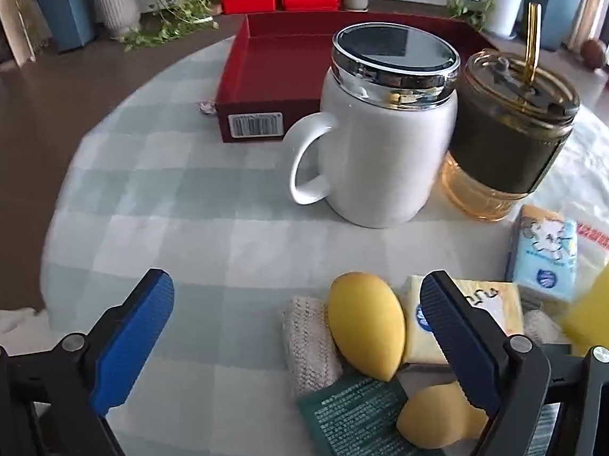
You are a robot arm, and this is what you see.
Question: I need the width of the white lidded mug. (Unit: centimetres) No need to be exact.
Answer: 7 centimeters

Question: Given the blue tissue pack and the green packet, return the one closer to the camera.
Answer: the green packet

Question: How far off is the knitted cloth from whoever took this picture? (Unit: centimetres) No need to be exact.
Answer: 15 centimeters

Question: Say which is more distant from the camera: the open red box or the white lidded mug.
Answer: the open red box

